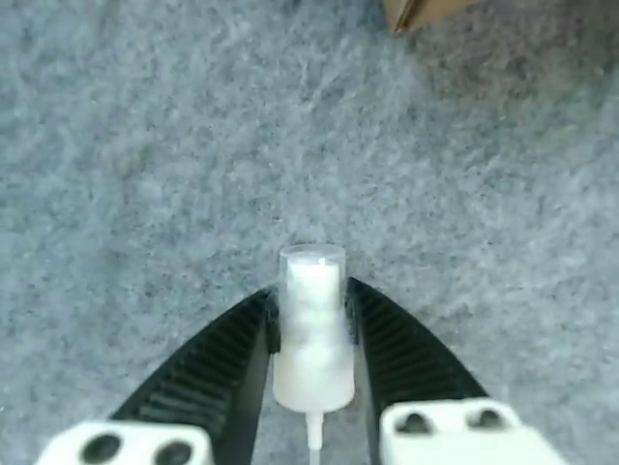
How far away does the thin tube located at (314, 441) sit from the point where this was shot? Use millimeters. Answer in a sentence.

The thin tube located at (314, 441) appears at a camera distance of 128 mm.

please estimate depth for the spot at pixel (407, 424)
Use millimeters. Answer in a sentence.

The range from the camera to the spot at pixel (407, 424) is 77 mm.

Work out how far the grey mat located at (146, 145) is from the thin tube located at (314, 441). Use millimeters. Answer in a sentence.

Measured point to point, the grey mat located at (146, 145) and the thin tube located at (314, 441) are 98 mm apart.

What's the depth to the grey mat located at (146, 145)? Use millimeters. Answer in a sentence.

The range from the camera to the grey mat located at (146, 145) is 124 mm.

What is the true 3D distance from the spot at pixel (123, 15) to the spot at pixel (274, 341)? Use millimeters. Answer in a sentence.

The segment joining the spot at pixel (123, 15) and the spot at pixel (274, 341) has a length of 97 mm.

